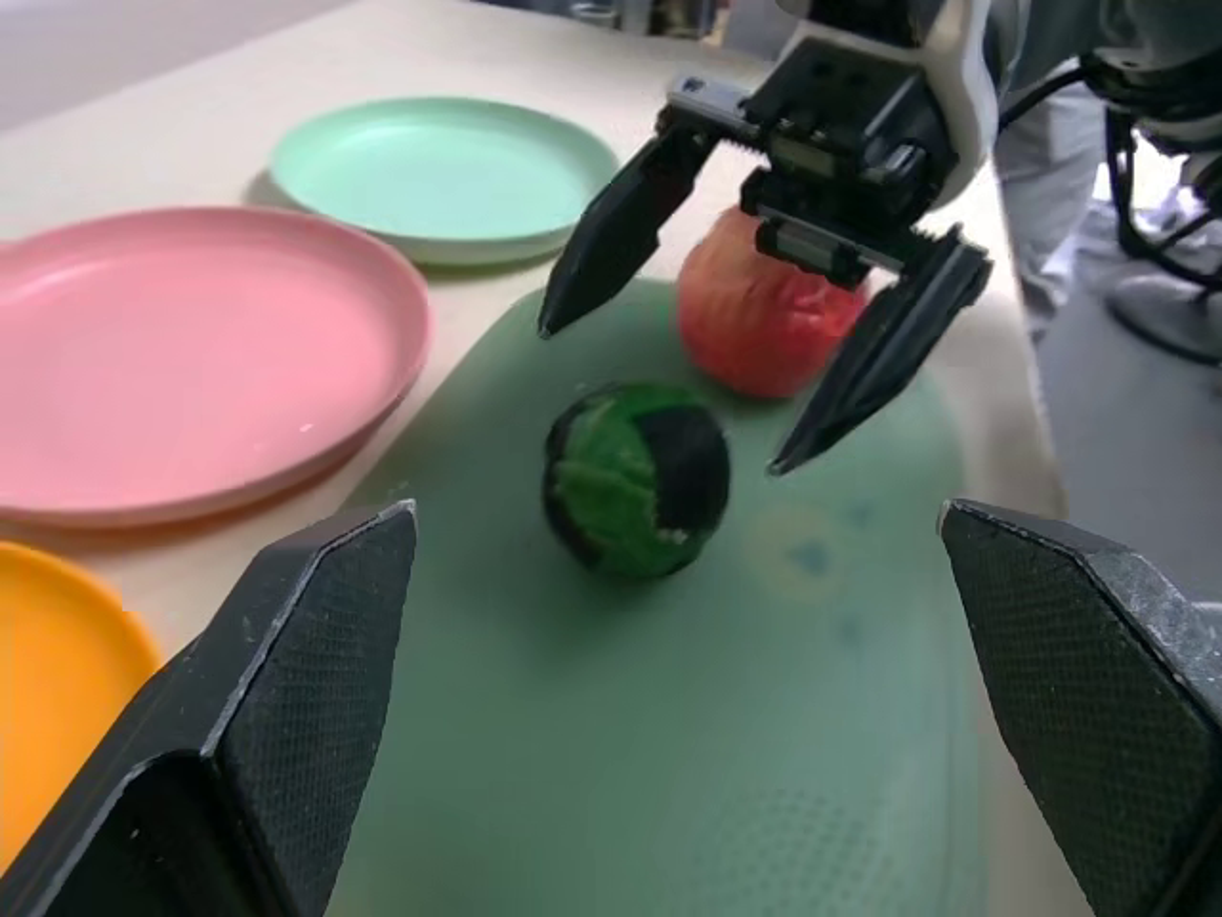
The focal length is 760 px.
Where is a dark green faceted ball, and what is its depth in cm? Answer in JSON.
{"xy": [638, 482], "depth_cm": 20.9}
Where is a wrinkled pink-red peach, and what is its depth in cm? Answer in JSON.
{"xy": [772, 325], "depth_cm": 28.2}
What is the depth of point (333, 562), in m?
0.077
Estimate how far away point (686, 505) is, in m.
0.212
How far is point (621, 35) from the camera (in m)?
0.758
